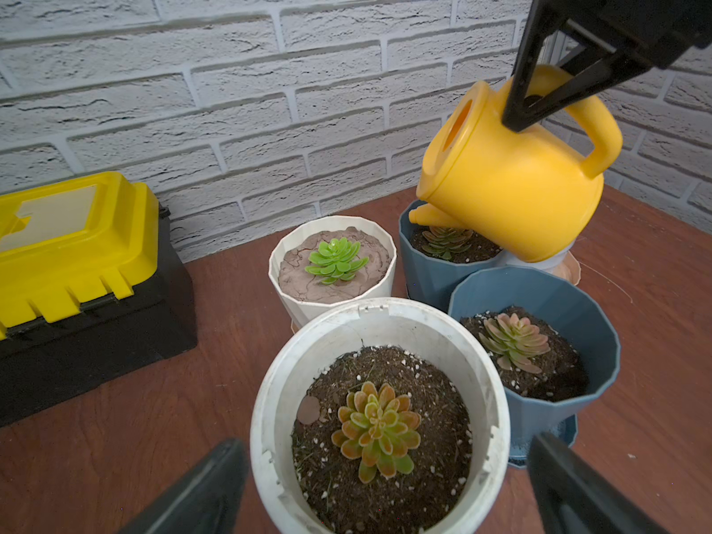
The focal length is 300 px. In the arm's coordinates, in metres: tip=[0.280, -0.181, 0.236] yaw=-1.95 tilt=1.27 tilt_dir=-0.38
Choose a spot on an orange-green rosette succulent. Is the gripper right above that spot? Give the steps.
Orange-green rosette succulent: pixel (377, 434)
Where the gripper would land: (390, 525)
Gap right in the image: about -0.009 m
Gap up in the image: about 0.045 m
Image right, in the arm's axes = (cos(yaw), sin(yaw)) = (cos(-1.95), sin(-1.95)) = (-0.370, -0.929)
Image up, in the arm's axes = (-sin(yaw), cos(yaw)) = (0.929, -0.370)
Move = gap right * image right + gap up * image up = -0.009 * (-0.370, -0.929) + 0.045 * (0.929, -0.370) = (0.045, -0.008) m
New position = tip + move = (0.280, -0.181) + (0.045, -0.008) = (0.325, -0.189) m
Length of the move = sqrt(0.045^2 + (-0.008)^2) = 0.046 m
Lined up (within 0.02 m)? 0.046 >= 0.02, so no
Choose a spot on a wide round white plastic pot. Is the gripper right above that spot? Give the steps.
Wide round white plastic pot: pixel (403, 323)
Where the gripper would land: (390, 525)
Gap right in the image: about 0.012 m
Gap up in the image: about 0.127 m
Image right, in the arm's axes = (cos(yaw), sin(yaw)) = (cos(-1.95), sin(-1.95)) = (-0.370, -0.929)
Image up, in the arm's axes = (-sin(yaw), cos(yaw)) = (0.929, -0.370)
Move = gap right * image right + gap up * image up = 0.012 * (-0.370, -0.929) + 0.127 * (0.929, -0.370) = (0.114, -0.058) m
New position = tip + move = (0.280, -0.181) + (0.114, -0.058) = (0.394, -0.239) m
Length of the move = sqrt(0.114^2 + (-0.058)^2) = 0.128 m
Lined up (within 0.02 m)? 0.128 >= 0.02, so no
